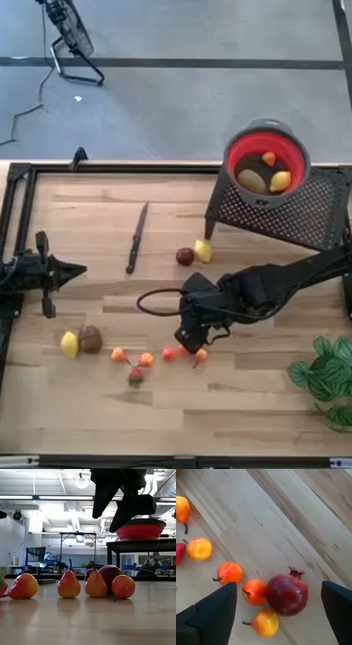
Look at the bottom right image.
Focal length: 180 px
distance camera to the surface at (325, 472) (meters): 0.22
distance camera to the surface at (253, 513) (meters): 0.24
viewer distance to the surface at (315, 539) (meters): 0.22
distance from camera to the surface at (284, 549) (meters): 0.23
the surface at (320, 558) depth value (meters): 0.22
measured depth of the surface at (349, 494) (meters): 0.21
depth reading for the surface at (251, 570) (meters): 0.24
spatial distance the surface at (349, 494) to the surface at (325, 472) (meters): 0.04
